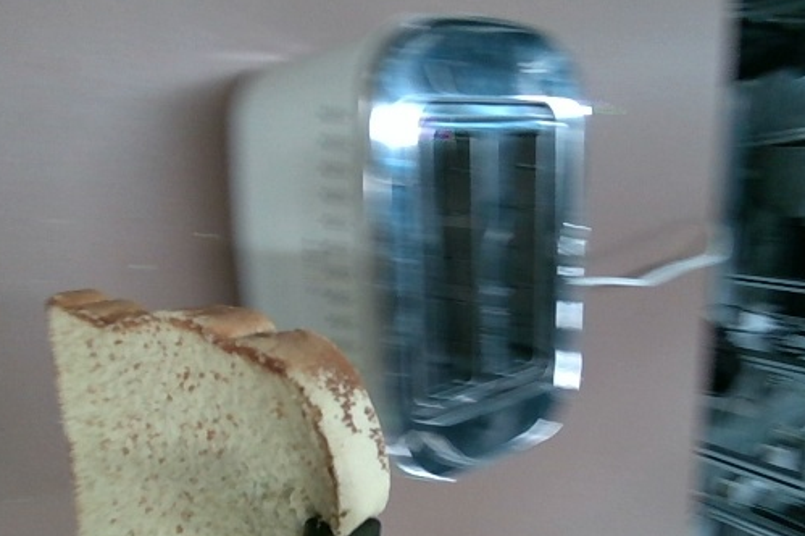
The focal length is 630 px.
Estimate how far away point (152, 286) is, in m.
0.41
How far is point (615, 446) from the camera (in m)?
0.77
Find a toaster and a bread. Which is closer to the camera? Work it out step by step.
Toaster: pixel (408, 159), depth ≈ 29.6 cm
Bread: pixel (220, 430), depth ≈ 16.4 cm
Comparison: 16.4 < 29.6
Answer: bread
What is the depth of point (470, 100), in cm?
30.9
